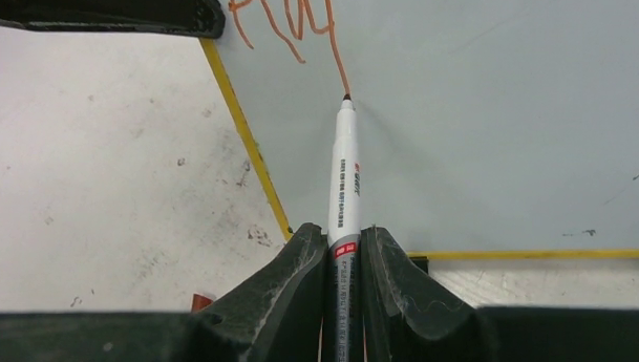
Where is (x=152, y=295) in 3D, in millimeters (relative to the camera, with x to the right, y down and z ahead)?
(-119, 82, 337)

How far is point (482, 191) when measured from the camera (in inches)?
8.94

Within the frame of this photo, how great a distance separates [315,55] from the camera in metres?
0.196

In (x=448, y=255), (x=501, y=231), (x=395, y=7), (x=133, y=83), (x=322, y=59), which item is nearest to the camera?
(x=395, y=7)

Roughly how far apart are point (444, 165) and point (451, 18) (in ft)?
0.246

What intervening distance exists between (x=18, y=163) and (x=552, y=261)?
18.02 inches

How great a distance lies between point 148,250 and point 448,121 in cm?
25.3

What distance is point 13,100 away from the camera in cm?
48.0

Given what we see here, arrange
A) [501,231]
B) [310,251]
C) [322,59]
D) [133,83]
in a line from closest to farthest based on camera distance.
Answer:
[310,251] → [322,59] → [501,231] → [133,83]

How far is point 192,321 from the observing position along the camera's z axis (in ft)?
0.112

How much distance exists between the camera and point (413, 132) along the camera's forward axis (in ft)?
0.699

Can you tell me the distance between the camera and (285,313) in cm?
7.6

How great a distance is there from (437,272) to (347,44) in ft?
0.509

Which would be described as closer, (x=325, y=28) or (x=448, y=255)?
(x=325, y=28)

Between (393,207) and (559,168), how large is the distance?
8.6cm

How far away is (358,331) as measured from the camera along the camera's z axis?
11.0cm

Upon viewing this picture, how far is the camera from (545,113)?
7.44 inches

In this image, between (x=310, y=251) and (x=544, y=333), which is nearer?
(x=544, y=333)

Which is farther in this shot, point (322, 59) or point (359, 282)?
point (322, 59)

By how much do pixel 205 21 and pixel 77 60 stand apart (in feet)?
1.145

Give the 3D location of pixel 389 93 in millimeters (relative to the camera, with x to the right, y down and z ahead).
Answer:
(32, -39, 202)

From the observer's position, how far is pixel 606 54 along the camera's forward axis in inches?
6.54

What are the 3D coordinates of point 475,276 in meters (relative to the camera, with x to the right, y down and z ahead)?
(0.095, 0.058, 0.268)
